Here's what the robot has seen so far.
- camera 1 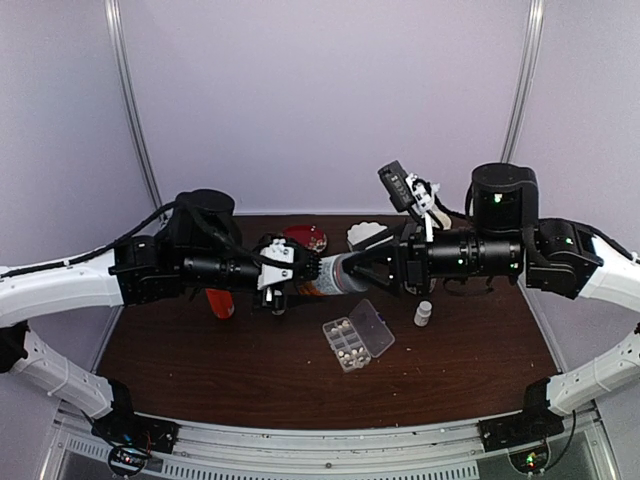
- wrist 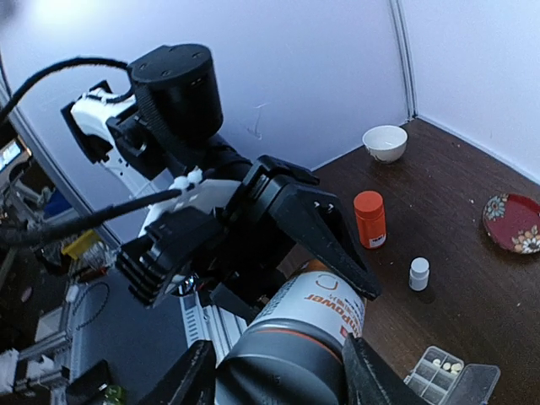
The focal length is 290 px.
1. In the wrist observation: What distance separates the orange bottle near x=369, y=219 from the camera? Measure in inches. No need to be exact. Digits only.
19
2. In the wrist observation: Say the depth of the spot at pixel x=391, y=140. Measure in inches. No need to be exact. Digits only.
28
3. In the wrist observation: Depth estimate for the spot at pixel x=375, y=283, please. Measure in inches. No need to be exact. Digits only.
6
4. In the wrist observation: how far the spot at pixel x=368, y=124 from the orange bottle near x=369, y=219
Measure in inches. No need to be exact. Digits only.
19
